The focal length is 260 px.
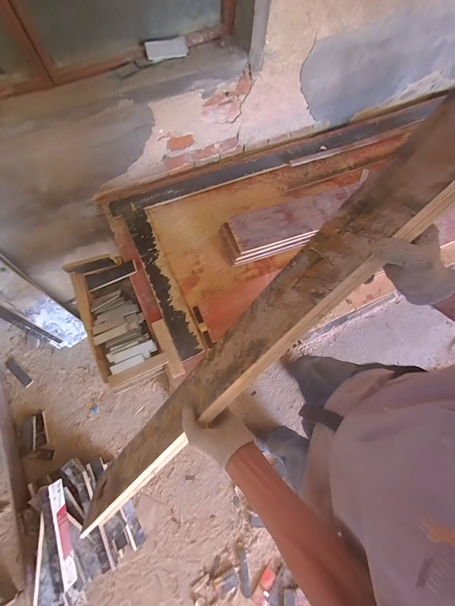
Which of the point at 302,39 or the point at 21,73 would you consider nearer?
the point at 21,73

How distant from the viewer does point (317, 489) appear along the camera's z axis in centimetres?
44.8

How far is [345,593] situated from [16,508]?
1405 millimetres

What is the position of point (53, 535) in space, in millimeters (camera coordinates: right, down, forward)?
(-690, 925, 1022)

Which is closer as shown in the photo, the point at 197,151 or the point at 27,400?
the point at 197,151

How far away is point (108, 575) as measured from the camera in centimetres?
112.5

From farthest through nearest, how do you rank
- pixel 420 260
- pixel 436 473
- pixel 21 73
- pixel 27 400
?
pixel 27 400
pixel 21 73
pixel 420 260
pixel 436 473

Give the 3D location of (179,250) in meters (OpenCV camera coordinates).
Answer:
(-0.176, -0.192, 0.937)

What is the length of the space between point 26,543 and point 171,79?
179.7 centimetres

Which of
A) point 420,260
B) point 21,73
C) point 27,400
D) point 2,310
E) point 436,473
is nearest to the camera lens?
point 436,473

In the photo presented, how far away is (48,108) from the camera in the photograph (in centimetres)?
69.4

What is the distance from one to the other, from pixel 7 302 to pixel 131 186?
66.9 cm

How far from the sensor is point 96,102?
73.6cm

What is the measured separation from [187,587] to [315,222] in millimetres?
1640

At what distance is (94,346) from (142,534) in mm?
983

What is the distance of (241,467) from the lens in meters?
0.402

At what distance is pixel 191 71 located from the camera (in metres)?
0.766

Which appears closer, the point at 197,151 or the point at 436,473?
the point at 436,473

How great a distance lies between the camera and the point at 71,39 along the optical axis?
0.747m

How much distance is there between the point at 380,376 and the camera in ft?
1.596

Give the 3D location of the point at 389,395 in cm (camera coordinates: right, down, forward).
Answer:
(20.4, 11.7, 32.5)

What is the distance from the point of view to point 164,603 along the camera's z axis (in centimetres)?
112.4

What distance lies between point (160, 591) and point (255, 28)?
84.33 inches
